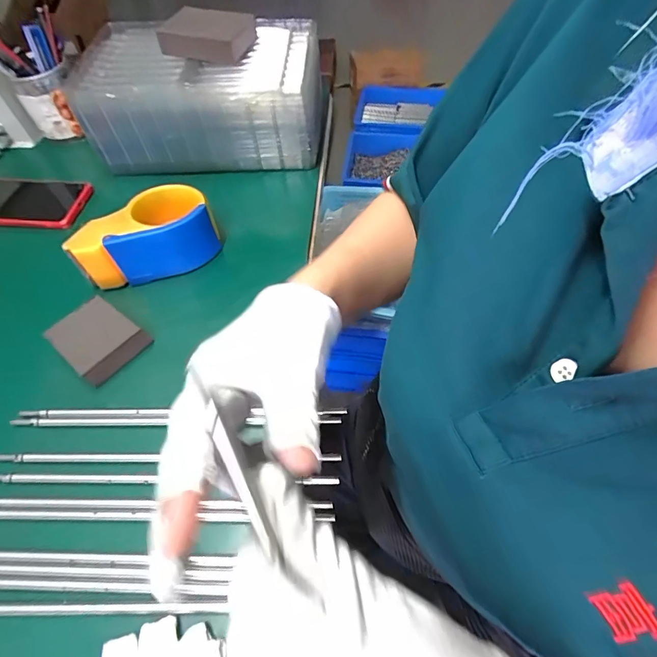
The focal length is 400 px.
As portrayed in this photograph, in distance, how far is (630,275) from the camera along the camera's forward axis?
0.440 ft

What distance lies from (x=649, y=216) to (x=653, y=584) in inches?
4.91

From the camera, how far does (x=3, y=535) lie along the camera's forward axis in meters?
0.291

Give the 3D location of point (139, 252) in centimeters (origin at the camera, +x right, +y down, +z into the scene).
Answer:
(-18.6, -7.4, 39.3)

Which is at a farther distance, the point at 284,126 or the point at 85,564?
the point at 284,126

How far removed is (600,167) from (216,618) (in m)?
0.313

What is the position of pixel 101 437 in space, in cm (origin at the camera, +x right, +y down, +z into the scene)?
(-18.7, 9.0, 32.9)

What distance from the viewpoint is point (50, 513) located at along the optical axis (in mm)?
297

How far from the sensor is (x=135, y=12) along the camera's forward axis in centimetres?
215.1

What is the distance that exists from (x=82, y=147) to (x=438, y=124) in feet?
1.698

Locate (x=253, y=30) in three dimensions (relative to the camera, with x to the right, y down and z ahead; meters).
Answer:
(-0.095, -0.377, 0.507)

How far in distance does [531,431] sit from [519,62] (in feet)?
0.591

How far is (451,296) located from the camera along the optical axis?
20.5cm

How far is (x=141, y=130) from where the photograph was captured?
470 millimetres

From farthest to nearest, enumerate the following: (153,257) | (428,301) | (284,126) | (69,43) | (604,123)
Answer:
1. (69,43)
2. (284,126)
3. (153,257)
4. (428,301)
5. (604,123)

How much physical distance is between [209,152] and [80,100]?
5.58 inches

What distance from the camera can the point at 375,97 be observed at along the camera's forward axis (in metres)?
1.671

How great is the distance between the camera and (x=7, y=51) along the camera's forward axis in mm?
469

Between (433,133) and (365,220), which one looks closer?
(433,133)

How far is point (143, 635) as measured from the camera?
0.826 feet

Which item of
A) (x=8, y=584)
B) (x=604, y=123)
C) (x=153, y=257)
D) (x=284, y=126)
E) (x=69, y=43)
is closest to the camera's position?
(x=604, y=123)

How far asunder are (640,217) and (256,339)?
166mm

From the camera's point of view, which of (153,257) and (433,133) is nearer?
(433,133)
